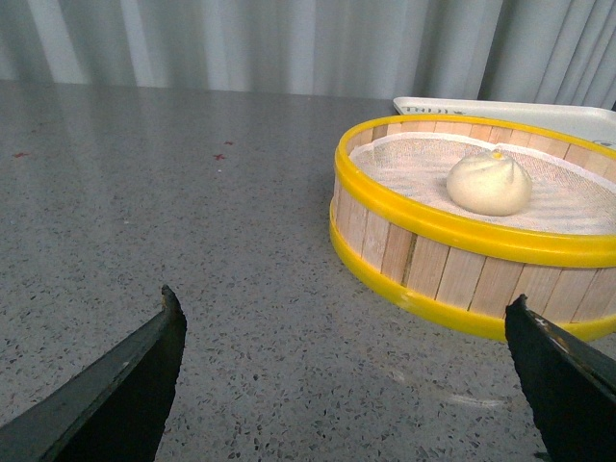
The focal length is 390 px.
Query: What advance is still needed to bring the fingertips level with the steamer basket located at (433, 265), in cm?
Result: Approximately 9 cm
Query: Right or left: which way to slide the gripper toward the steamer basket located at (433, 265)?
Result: Right
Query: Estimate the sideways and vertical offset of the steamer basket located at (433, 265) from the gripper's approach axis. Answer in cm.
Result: Right 6 cm, down 5 cm
